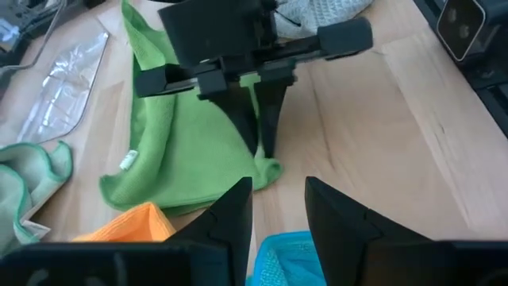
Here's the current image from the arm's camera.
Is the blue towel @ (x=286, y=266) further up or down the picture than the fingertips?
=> Down.
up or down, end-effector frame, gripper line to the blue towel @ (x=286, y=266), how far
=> 0.07 m down.
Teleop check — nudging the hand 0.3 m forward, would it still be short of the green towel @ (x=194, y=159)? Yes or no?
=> No.
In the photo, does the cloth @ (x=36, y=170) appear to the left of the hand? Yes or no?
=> Yes.
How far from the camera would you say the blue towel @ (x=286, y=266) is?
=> 0.17 m.
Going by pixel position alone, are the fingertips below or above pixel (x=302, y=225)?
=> Above.
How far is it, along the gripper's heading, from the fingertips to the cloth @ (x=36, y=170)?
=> 0.21 m.
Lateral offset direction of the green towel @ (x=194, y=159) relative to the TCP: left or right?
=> Left.
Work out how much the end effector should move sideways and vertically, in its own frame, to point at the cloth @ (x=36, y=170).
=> 0.31 m left and 0.09 m down.
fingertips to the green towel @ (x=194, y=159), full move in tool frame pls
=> 0.07 m left, 0.04 m down and 0.13 m forward.
